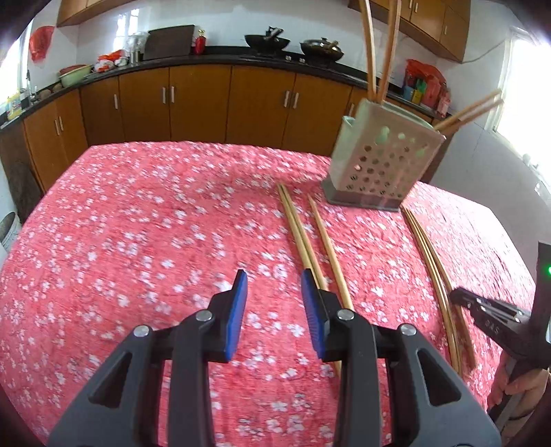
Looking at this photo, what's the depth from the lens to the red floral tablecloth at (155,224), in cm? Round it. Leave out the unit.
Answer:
20
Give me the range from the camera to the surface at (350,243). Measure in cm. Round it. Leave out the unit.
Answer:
23
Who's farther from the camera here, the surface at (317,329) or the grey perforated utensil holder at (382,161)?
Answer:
grey perforated utensil holder at (382,161)
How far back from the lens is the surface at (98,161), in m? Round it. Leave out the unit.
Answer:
0.27
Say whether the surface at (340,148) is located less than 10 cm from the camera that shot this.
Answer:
No
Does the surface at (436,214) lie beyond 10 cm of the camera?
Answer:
Yes
